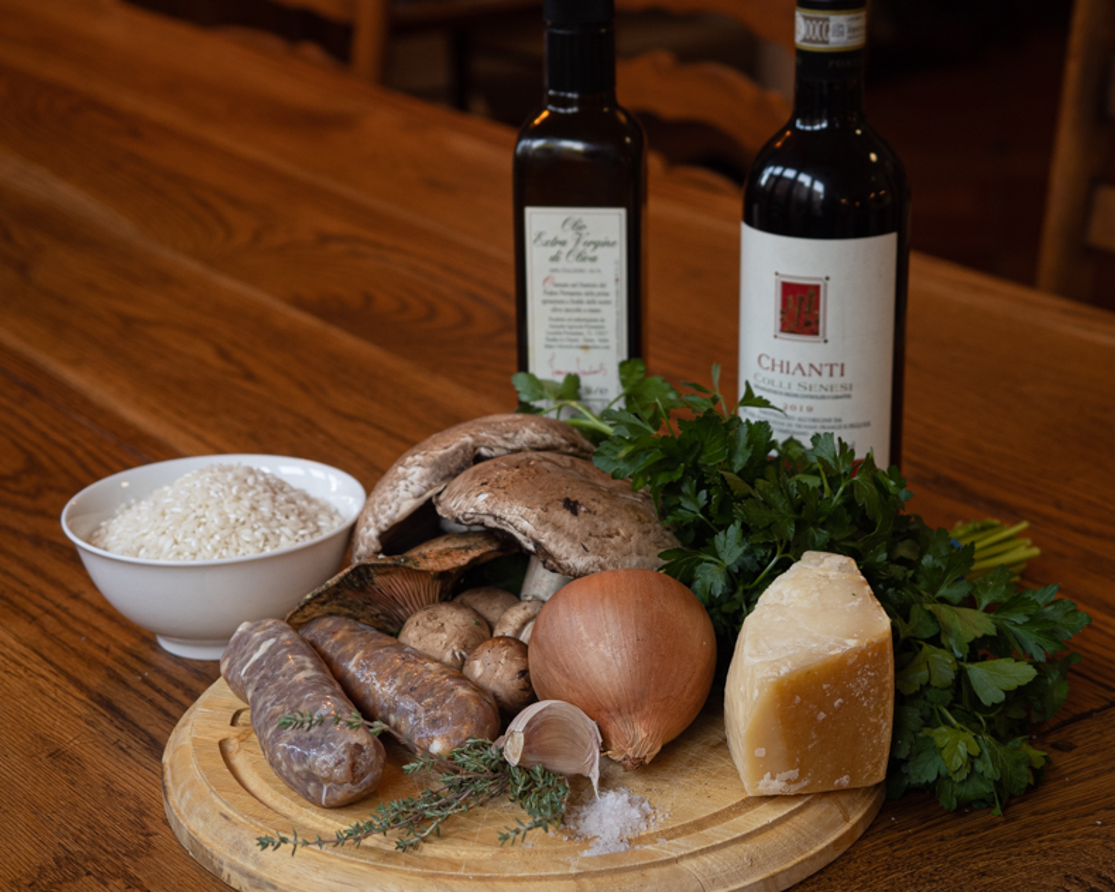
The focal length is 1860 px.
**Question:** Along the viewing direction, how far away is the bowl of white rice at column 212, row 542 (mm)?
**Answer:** 823 mm.

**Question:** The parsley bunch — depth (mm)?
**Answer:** 789 mm.

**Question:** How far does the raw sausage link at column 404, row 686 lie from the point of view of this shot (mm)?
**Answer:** 747 mm.

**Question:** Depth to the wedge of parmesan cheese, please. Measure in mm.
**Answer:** 691 mm.

